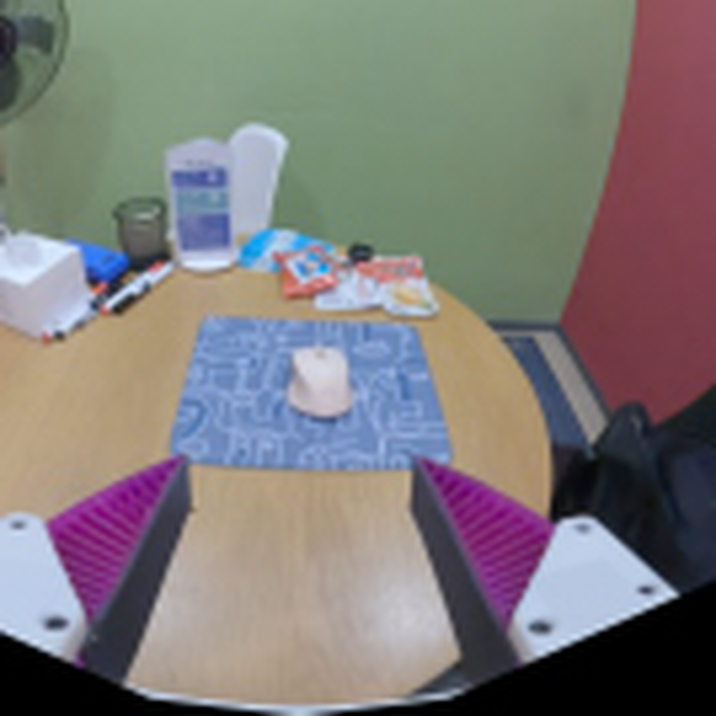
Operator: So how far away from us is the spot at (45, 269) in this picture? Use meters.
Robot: 0.512 metres
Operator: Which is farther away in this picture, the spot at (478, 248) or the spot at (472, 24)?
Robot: the spot at (478, 248)
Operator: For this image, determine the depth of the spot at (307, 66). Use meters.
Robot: 1.193 metres
